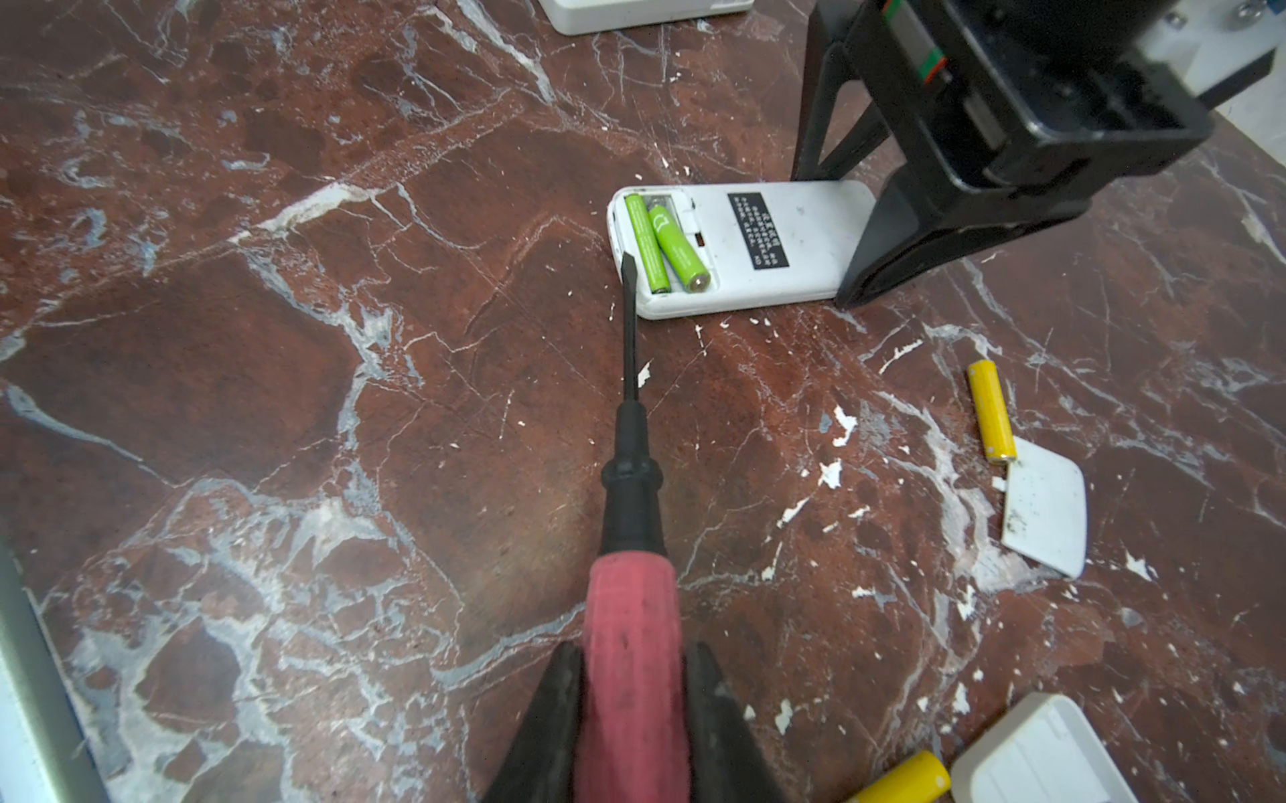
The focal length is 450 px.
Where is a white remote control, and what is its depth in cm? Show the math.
Pixel: (759, 243)
Edge pixels: (740, 184), (744, 308)
Size in the image = sqrt((744 - 740)^2 + (308 - 184)^2) = 124 px
True size ≈ 5.6 cm
Distance = focal length * true size / size in the image = 450 * 5.6 / 124 = 20.3 cm
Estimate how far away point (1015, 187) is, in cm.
12.3
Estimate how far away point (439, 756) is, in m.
0.126
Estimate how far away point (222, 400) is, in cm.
14.7
